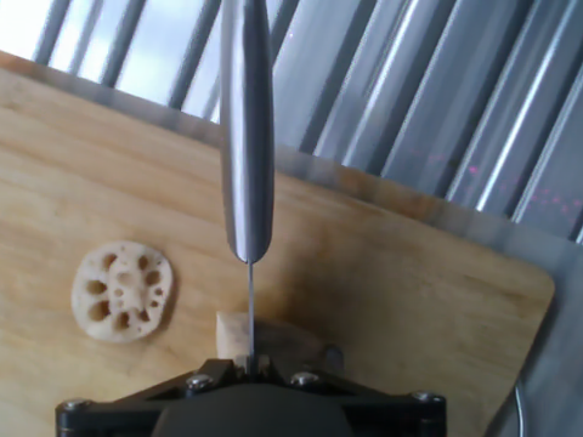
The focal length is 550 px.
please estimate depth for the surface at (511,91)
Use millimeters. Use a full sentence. The depth of the surface at (511,91) is 315 millimetres.
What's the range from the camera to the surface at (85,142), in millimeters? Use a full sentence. The depth of the surface at (85,142) is 298 millimetres.
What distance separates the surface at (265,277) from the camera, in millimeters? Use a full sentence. The camera sees the surface at (265,277) at a depth of 307 millimetres.
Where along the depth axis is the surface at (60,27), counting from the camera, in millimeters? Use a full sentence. From the lens, the surface at (60,27) is about 309 millimetres away.
